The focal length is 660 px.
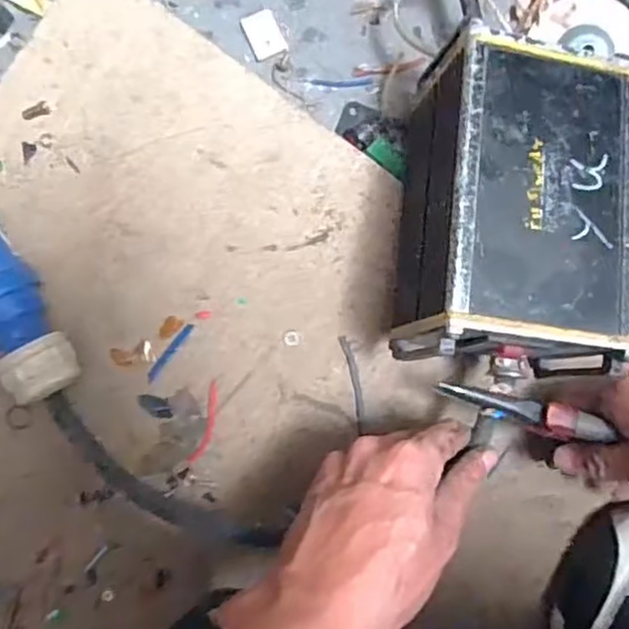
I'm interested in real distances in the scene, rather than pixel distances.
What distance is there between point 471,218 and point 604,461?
16.0cm

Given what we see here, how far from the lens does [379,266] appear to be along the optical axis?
0.423 meters

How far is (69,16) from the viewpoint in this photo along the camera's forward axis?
1.317ft

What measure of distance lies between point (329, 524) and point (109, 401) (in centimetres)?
19.1

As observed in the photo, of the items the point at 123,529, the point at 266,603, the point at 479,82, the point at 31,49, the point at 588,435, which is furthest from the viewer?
the point at 123,529

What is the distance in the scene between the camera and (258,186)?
416 mm

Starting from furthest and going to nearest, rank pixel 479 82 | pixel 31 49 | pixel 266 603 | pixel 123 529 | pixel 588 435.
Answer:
pixel 123 529 > pixel 31 49 > pixel 588 435 > pixel 479 82 > pixel 266 603

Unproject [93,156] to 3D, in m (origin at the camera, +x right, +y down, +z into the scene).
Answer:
(-0.137, -0.099, 0.414)

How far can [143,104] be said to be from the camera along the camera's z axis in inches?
16.27

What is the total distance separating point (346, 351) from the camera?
0.428m

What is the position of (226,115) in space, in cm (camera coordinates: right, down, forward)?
(-5.5, -12.5, 41.2)

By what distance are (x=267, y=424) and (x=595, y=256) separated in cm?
22.6

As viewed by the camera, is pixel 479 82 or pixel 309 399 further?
pixel 309 399

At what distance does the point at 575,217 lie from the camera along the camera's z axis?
0.321m

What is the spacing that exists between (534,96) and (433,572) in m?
0.239

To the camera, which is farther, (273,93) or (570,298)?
(273,93)

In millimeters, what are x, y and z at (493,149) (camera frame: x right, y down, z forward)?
(88, -82, 318)

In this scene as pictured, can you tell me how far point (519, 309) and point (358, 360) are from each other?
14.1cm

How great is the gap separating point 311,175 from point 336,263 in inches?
2.28

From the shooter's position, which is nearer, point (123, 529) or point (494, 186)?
point (494, 186)

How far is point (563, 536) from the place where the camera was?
44.4 cm

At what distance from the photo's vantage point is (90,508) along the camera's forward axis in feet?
1.469

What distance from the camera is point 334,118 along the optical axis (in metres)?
0.433
